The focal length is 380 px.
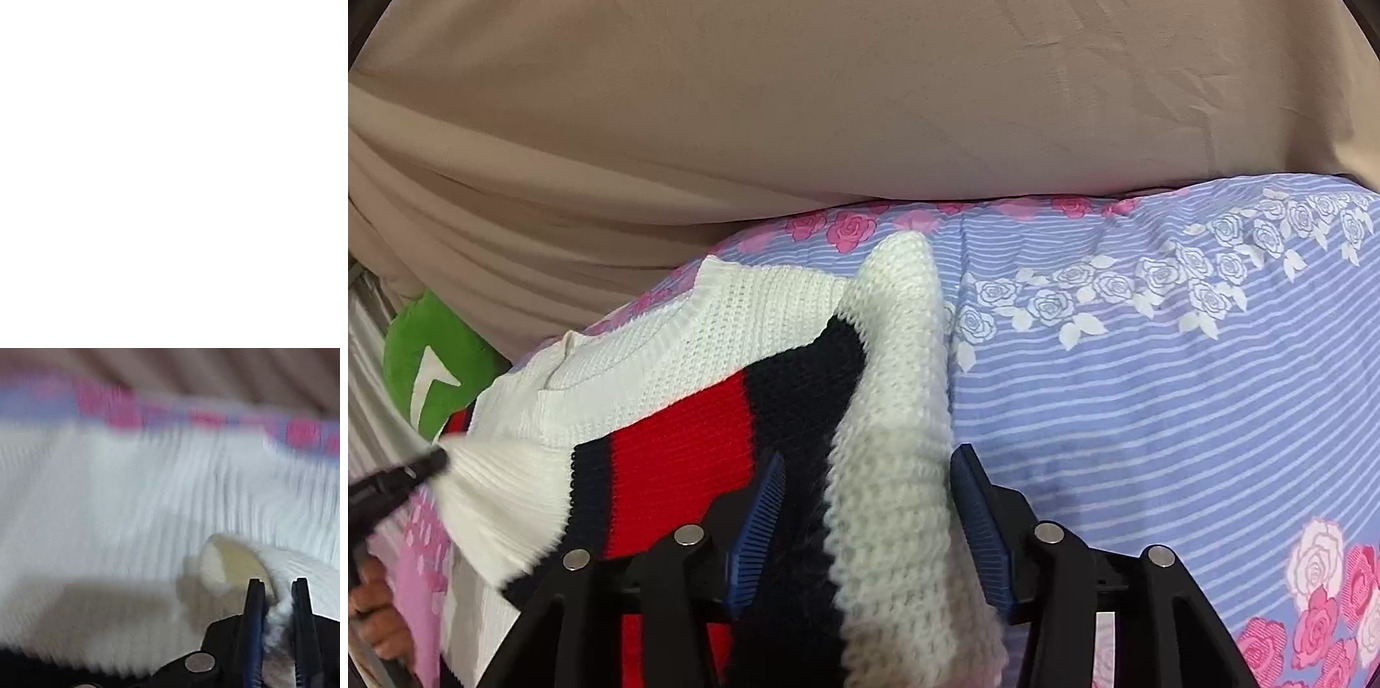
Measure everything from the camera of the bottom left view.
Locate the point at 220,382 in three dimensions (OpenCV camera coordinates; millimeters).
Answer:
(37, -108, 288)

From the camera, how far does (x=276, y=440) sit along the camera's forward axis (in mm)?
308

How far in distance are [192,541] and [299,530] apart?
0.215ft

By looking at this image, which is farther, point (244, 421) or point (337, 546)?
point (244, 421)

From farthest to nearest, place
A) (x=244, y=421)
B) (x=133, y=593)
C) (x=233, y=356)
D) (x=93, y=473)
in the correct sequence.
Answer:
(x=244, y=421) > (x=233, y=356) > (x=93, y=473) > (x=133, y=593)

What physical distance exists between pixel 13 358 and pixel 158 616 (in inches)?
10.09

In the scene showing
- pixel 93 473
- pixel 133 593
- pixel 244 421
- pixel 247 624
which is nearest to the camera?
pixel 247 624

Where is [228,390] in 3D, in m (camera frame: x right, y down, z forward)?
(0.044, -0.103, 0.293)

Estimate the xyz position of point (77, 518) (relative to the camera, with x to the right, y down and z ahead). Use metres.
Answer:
(-0.053, 0.001, 0.208)

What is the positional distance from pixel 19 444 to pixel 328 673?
215mm

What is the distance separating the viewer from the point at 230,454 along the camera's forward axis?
0.243 m

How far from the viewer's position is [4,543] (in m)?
0.202

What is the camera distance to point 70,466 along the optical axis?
22.0 cm

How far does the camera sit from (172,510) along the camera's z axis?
0.215 m

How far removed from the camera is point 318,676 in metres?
0.075

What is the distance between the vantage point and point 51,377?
0.310 m

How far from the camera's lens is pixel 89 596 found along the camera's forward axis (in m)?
0.184

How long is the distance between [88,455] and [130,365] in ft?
0.355

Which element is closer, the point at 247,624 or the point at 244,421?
the point at 247,624

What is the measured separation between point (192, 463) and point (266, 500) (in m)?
0.051

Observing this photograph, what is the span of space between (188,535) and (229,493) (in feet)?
0.138

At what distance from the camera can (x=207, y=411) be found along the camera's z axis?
0.312 m

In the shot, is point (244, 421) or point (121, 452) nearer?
point (121, 452)
